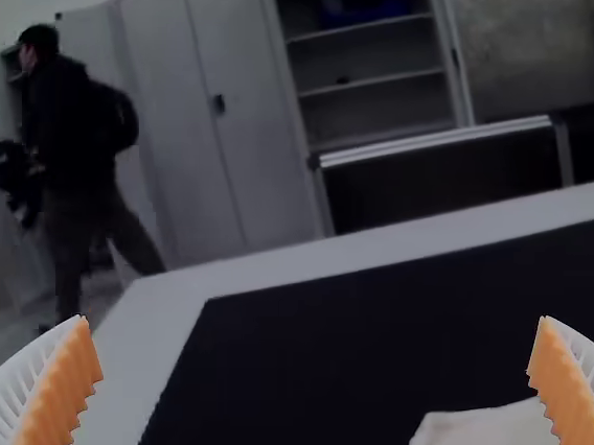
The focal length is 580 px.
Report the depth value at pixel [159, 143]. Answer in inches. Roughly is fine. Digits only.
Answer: 143
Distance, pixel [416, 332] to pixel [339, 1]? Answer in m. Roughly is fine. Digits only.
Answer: 3.29
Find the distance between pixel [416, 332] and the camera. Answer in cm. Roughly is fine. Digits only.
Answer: 65
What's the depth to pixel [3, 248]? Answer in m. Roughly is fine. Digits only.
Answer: 3.47
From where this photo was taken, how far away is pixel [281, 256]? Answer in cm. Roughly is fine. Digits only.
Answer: 111
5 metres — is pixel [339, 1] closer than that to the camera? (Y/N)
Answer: Y.
